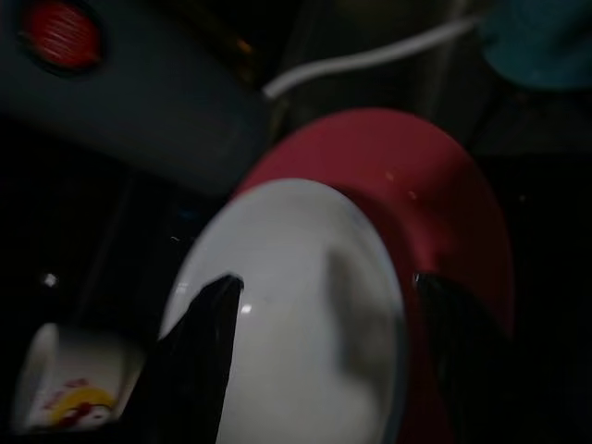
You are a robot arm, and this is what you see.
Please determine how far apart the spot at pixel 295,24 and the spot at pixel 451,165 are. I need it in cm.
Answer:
Approximately 25.4 cm.
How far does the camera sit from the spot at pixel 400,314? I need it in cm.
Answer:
About 12.7 cm from the camera.
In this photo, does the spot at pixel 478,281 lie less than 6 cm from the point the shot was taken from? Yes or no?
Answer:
no
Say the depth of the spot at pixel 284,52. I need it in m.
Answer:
0.352 m from the camera.
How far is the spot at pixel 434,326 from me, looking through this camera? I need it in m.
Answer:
Its depth is about 0.091 m.
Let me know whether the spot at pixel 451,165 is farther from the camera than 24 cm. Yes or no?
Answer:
no
